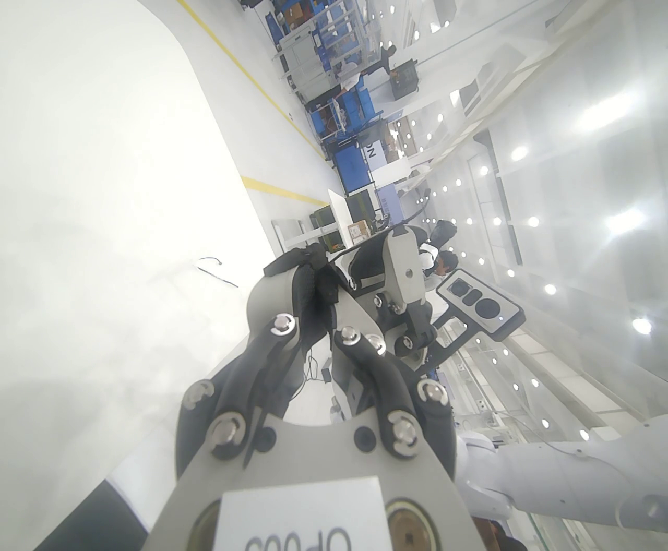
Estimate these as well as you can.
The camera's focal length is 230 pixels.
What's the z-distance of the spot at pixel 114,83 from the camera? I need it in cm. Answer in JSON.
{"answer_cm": 30.6}
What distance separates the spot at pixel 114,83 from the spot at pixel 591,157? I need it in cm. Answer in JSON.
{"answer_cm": 520.1}
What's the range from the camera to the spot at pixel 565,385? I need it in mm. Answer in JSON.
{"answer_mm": 4109}
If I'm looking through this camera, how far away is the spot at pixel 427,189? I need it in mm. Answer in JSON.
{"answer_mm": 6241}
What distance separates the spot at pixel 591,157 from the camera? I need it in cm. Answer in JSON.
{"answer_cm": 326.1}
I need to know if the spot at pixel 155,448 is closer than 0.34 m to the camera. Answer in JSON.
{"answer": false}
